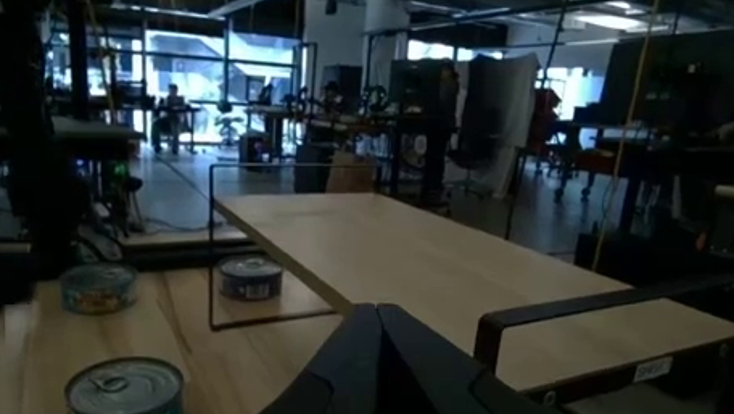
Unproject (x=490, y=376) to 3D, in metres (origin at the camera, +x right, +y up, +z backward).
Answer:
(0.017, -0.024, -0.073)

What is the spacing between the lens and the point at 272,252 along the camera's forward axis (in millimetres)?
367

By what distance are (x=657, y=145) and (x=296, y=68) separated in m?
2.623

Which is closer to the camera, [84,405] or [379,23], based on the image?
[84,405]

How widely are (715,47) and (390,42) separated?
2199mm

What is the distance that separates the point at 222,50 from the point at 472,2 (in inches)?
79.56

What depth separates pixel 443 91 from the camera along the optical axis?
3.152 metres

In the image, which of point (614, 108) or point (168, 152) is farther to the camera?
point (168, 152)

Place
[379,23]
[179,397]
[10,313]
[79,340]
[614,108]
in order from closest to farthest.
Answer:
[179,397] → [79,340] → [10,313] → [614,108] → [379,23]

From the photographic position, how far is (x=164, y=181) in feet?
10.926

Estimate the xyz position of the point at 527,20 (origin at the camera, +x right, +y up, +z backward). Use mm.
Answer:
(1261, 1480, -4338)

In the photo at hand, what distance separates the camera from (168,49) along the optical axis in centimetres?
396.0

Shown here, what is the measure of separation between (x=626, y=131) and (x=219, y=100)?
9.093ft

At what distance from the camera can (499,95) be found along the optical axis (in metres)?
3.198

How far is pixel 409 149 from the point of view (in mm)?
3385

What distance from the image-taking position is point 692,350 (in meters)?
0.275

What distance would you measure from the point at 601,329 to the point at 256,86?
4.092m

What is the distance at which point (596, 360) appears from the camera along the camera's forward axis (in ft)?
0.803

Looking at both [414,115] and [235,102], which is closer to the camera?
[414,115]

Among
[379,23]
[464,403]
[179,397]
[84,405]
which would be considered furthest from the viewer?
[379,23]

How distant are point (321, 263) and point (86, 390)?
0.204 m

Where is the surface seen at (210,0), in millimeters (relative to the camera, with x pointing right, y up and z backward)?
(-1242, 1619, -4094)

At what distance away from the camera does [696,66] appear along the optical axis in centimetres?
287.2
